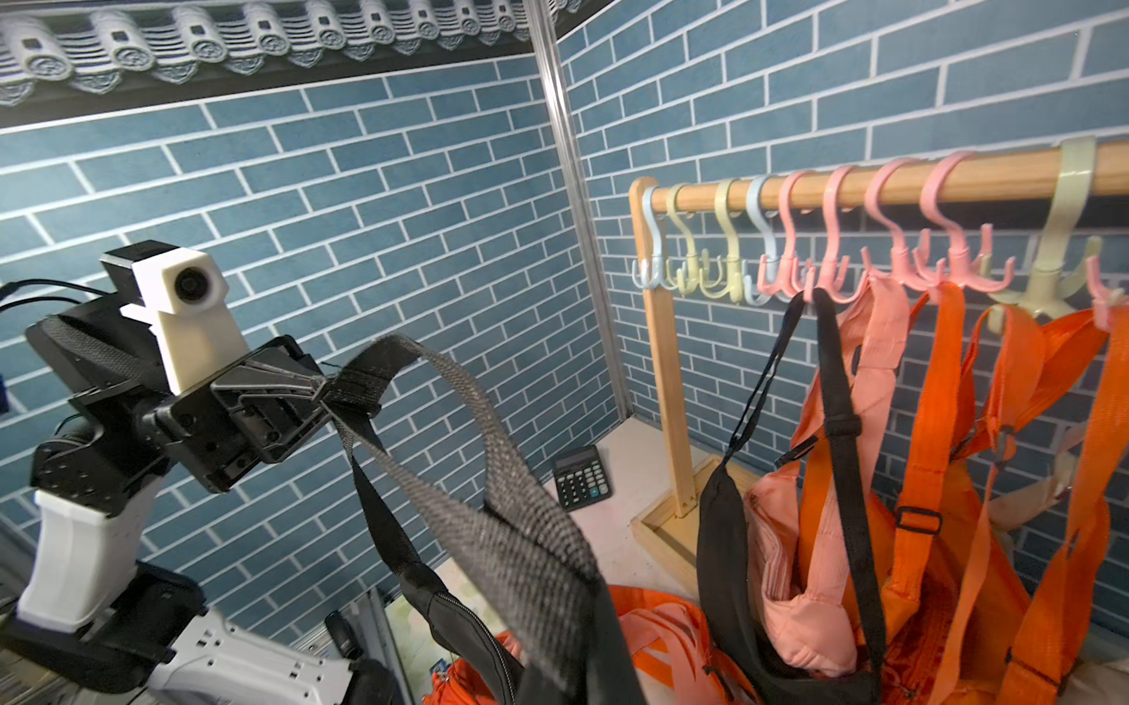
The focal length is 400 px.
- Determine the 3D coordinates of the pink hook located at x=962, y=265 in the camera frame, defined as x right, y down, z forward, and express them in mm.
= [322, -76, 325]
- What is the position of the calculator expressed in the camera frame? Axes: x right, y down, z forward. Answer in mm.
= [22, 228, 932]
